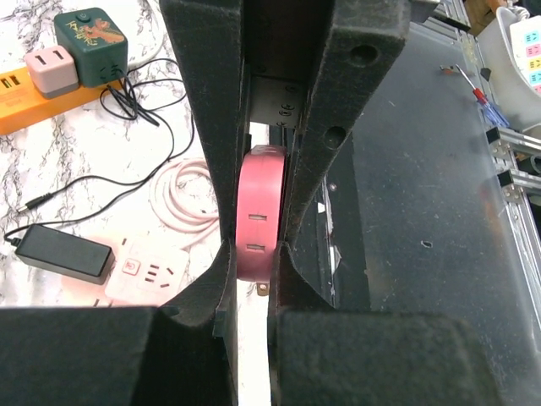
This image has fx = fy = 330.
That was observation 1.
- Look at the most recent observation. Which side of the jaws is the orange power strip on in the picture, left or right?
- left
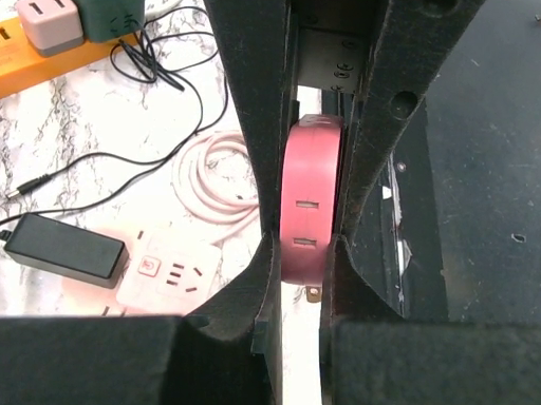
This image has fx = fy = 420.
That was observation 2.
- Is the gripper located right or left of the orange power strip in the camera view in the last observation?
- right
